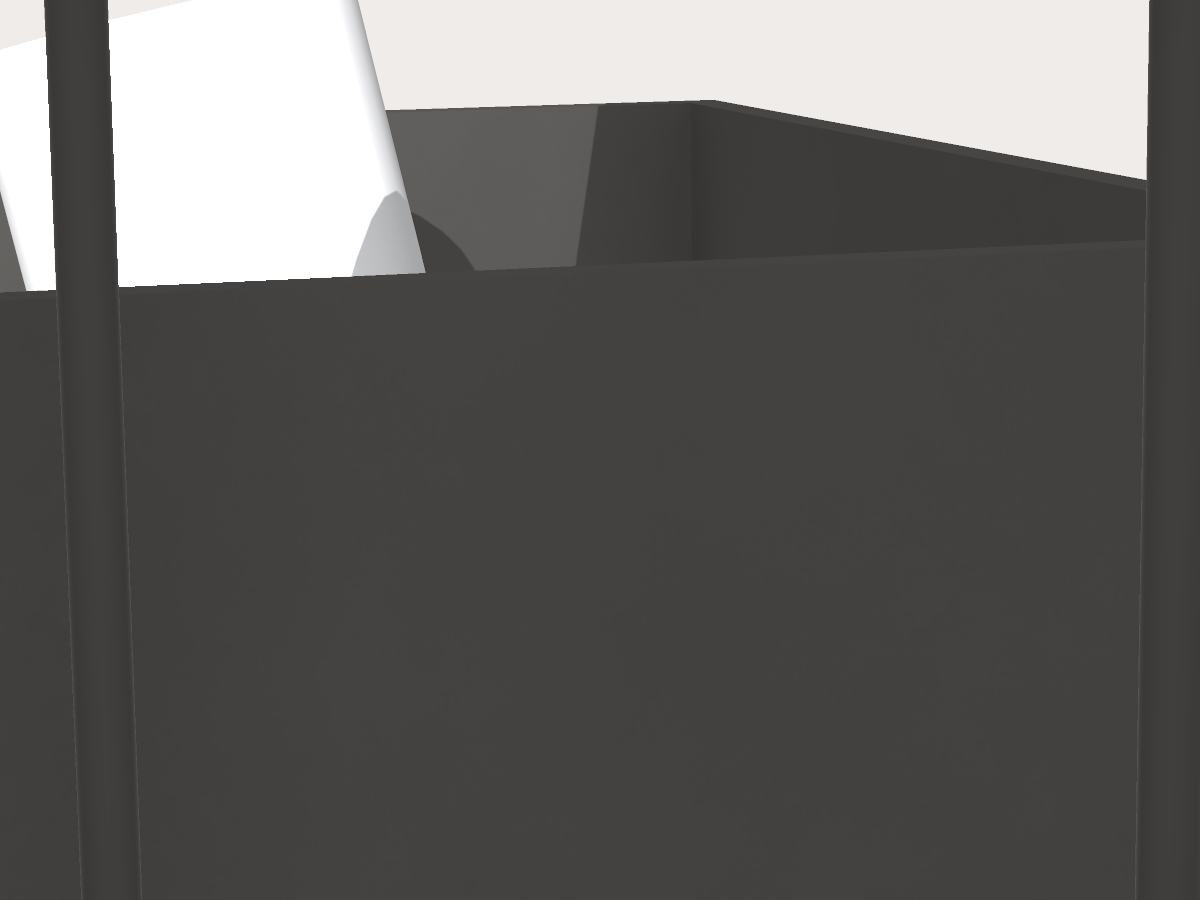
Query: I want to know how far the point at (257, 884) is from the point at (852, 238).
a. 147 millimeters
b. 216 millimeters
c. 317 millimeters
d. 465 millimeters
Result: c.
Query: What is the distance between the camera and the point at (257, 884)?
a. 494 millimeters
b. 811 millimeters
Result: a.
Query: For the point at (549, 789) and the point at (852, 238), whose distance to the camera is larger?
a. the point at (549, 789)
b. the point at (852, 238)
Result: b.
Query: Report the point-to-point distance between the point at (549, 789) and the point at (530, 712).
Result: 13 millimeters.
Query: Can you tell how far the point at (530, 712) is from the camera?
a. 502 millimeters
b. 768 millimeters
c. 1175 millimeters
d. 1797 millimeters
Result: a.
